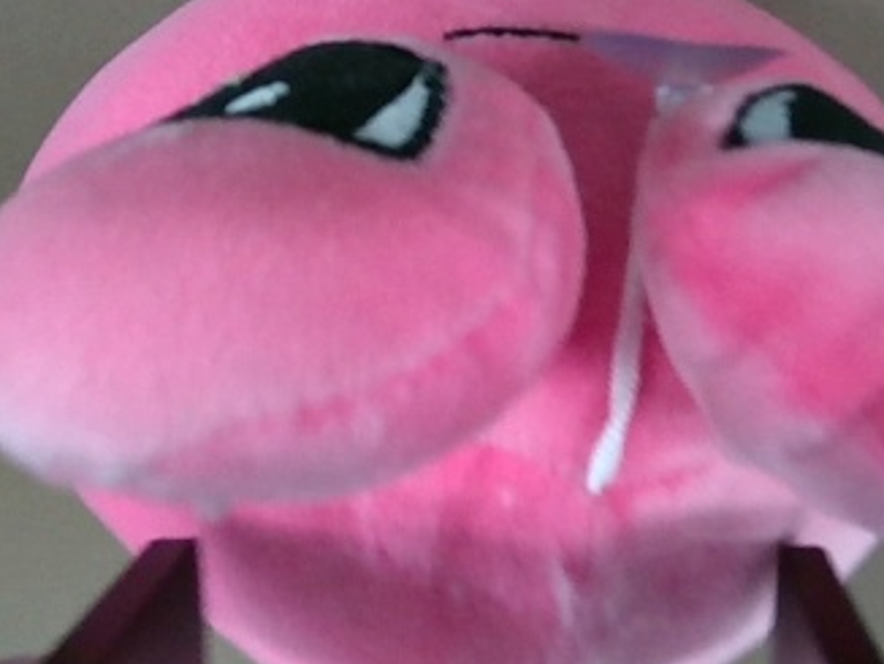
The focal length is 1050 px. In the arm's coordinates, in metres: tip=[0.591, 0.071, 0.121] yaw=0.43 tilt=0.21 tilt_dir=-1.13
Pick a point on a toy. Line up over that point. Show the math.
Toy: at (505, 356)
Spot straight below the gripper: (498, 578)
Gap right in the picture ≈ 0.006 m
Gap up in the picture ≈ 0.070 m
Picture right, in the arm's axes = (cos(yaw), sin(yaw)) = (cos(0.43), sin(0.43)) = (0.909, 0.417)
Picture up, in the arm's axes = (-sin(yaw), cos(yaw)) = (-0.417, 0.909)
Move = gap right × picture right + gap up × picture up = 0.006 × (0.909, 0.417) + 0.070 × (-0.417, 0.909) = (-0.024, 0.066) m
Target = tip + move = (0.591, 0.071) + (-0.024, 0.066) = (0.567, 0.137) m
Length of the move = √((-0.024)² + 0.066²) = 0.070 m
Lined up before the move (within 0.02 m)? 0.070 ≥ 0.02, so no
